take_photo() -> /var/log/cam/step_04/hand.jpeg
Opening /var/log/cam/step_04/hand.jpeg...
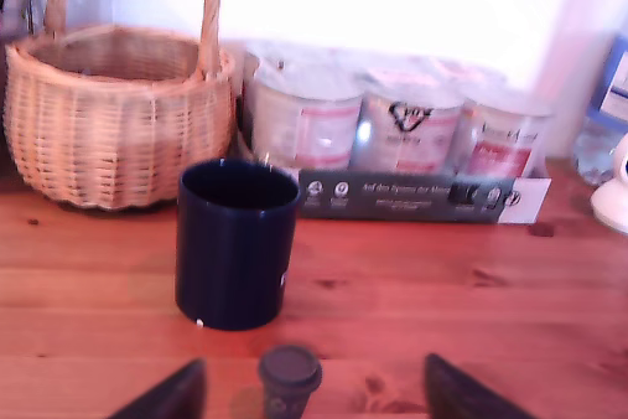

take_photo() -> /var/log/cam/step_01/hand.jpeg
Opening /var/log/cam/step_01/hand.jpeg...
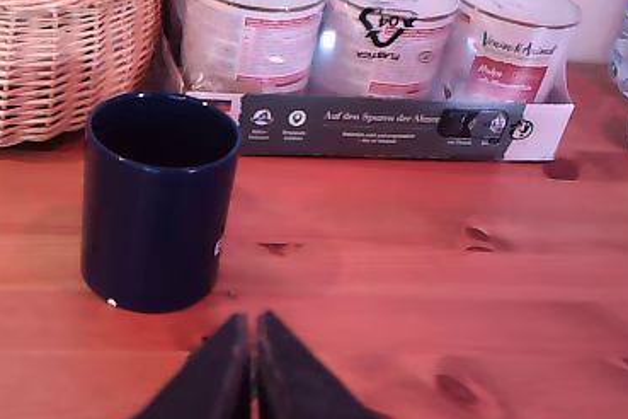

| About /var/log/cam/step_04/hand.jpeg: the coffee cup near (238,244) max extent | 122 mm. |
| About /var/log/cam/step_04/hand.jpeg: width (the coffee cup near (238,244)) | 75 mm. |
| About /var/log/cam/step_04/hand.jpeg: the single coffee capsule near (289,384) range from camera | 301 mm. |
